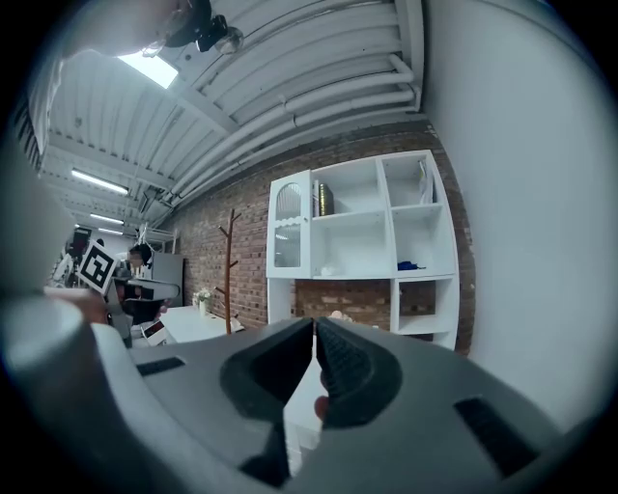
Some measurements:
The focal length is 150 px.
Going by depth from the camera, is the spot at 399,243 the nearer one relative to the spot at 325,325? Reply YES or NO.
NO
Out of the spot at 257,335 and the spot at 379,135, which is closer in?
Going with the spot at 257,335.
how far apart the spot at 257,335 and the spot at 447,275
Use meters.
Straight line: 0.754m.
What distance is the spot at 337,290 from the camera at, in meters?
I'd say 0.990m.
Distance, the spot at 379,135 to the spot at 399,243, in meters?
Best guess: 0.981m.
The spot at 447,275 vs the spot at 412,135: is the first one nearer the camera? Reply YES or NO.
YES
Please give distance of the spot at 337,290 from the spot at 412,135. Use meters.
The distance is about 1.425m.
